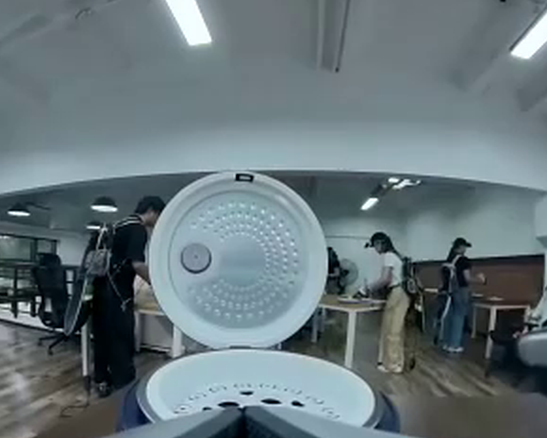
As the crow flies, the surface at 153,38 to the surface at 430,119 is 3.0 m.
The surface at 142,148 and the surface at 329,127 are 2.1 m apart.
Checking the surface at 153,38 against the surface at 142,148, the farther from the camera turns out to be the surface at 142,148.
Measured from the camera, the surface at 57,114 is 3.2 m away.
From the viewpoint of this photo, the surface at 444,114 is 2.8 m away.
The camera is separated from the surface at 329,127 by 3.1 m.
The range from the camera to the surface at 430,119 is 2.9 m.
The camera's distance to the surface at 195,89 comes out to 3.1 m.
